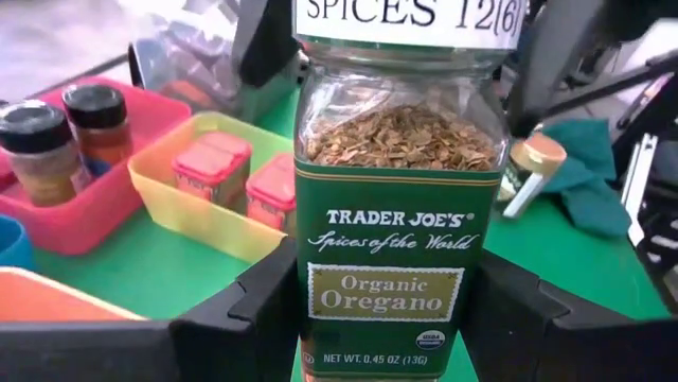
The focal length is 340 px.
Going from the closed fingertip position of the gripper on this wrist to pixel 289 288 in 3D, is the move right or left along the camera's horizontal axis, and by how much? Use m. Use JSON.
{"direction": "left", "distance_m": 0.022}

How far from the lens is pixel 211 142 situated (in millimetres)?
316

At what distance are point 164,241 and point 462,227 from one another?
0.323m

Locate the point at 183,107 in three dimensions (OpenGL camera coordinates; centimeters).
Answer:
(-17.6, 9.6, -38.0)

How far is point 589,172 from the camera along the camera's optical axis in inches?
19.87

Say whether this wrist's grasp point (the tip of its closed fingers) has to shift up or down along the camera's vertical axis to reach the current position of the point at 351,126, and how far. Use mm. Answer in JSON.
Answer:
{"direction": "up", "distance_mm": 32}

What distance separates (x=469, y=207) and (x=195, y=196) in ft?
0.862

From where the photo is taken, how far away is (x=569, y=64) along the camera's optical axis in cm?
7.3

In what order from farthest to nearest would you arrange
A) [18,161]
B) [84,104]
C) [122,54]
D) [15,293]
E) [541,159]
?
1. [122,54]
2. [541,159]
3. [84,104]
4. [18,161]
5. [15,293]

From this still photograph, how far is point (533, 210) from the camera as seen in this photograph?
49.5 cm

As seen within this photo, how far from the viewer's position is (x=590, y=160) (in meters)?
0.545

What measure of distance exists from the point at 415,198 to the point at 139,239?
32.9 centimetres

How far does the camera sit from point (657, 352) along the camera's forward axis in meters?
0.039

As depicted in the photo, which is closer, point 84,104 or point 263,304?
point 263,304

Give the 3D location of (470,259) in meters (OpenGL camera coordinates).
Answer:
(0.028, -0.014, -0.075)

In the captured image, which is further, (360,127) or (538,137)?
(538,137)

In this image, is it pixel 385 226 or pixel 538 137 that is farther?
pixel 538 137

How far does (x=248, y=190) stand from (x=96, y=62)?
2392 millimetres

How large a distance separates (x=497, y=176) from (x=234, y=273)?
0.960 ft

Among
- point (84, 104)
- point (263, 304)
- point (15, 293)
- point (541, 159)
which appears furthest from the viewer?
point (541, 159)

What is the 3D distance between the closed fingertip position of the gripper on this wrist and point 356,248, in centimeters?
3.7

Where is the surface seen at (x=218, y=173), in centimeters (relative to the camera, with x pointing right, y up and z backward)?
(-10.4, 1.7, -28.9)

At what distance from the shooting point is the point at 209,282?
0.305m

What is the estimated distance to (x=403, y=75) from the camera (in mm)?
62

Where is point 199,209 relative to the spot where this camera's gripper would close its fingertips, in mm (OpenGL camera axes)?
(-132, 6, -183)

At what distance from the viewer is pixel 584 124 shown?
546 mm

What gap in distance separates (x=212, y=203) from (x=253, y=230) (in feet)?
0.154
